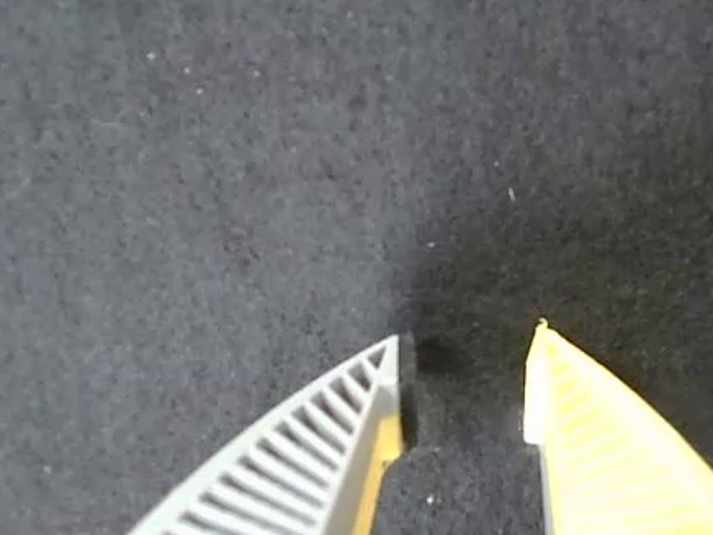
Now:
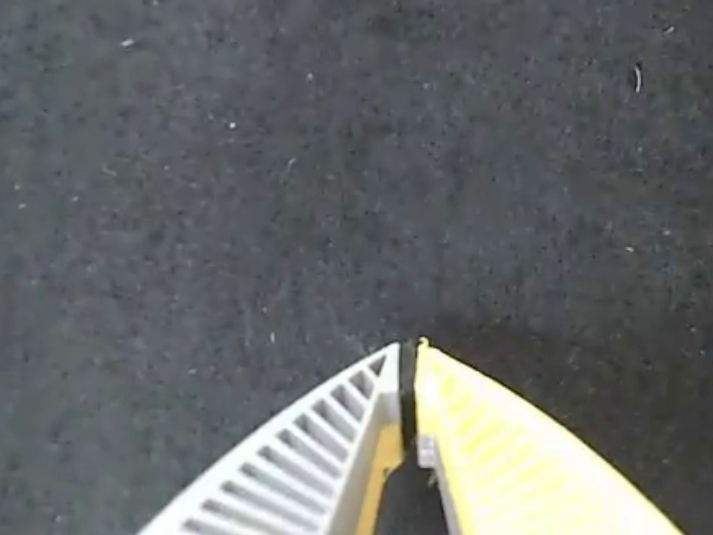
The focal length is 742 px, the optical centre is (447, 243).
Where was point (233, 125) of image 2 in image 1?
out of view
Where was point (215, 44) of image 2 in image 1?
out of view
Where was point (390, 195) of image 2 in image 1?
out of view
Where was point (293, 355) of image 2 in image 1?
[539, 209]
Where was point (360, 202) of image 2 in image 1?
[590, 9]
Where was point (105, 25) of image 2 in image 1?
out of view
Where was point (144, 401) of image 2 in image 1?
[387, 282]
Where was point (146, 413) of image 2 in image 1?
[391, 293]
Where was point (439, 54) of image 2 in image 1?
out of view
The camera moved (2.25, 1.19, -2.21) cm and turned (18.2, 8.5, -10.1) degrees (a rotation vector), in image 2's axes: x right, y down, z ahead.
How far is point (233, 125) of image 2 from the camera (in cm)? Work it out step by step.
In image 1: out of view, so can't triangulate
Depth ≈ 13.7 cm
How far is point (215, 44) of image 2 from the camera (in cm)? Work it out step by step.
In image 1: out of view, so can't triangulate
Depth ≈ 13.8 cm
